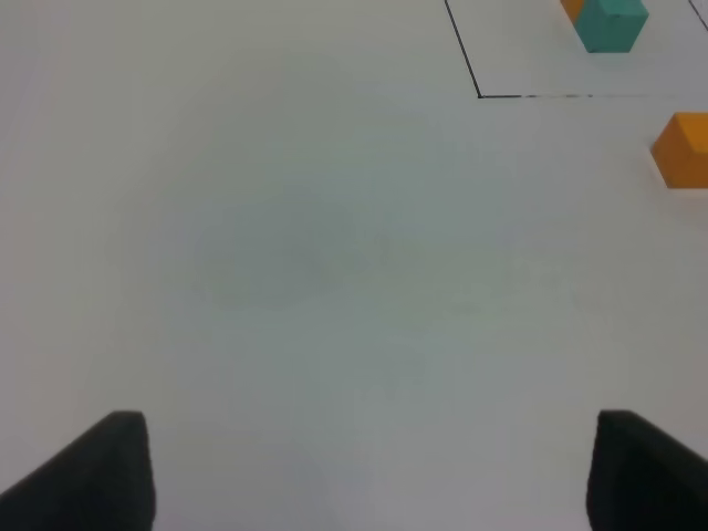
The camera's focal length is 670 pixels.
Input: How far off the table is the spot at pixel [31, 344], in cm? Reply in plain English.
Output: It's 0.0 centimetres up.
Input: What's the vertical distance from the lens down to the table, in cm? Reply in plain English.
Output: The camera is at 34.9 centimetres.
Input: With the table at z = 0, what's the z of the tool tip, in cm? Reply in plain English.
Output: The tips are 23.1 centimetres up.
